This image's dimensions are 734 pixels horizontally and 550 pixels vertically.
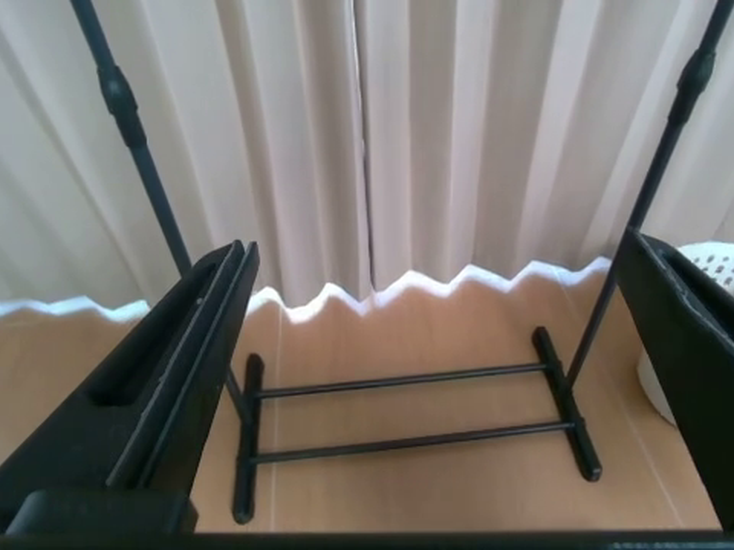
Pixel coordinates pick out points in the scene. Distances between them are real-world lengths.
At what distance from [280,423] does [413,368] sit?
1.162ft

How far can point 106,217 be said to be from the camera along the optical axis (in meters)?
1.191

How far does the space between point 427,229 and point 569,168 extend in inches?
15.60

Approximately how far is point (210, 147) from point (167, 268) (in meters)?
0.392

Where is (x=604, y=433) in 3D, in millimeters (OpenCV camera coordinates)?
(559, 371, 1144)

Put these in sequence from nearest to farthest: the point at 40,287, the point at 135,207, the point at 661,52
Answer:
the point at 661,52 → the point at 135,207 → the point at 40,287

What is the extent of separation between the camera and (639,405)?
1.186 m

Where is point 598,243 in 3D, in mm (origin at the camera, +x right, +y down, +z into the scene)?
(679, -93, 1430)

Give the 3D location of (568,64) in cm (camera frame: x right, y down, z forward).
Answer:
(42.2, -44.2, 102.6)

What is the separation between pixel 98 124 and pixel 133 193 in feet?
0.554

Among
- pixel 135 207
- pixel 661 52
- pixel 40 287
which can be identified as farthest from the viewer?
pixel 40 287

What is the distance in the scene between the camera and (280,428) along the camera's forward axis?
1204mm

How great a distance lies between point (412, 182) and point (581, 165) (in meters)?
0.437

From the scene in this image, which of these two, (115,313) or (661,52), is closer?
(661,52)

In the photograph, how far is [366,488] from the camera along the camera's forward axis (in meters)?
1.092

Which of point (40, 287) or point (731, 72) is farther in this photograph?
point (40, 287)

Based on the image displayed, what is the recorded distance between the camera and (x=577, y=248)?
1.424 metres

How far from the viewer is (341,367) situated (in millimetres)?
1314

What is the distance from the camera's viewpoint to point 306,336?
139.0 cm

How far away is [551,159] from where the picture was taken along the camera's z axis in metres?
1.199

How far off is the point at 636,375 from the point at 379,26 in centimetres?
102.9

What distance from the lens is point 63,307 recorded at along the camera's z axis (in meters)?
1.481

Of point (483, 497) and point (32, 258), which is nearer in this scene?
point (483, 497)
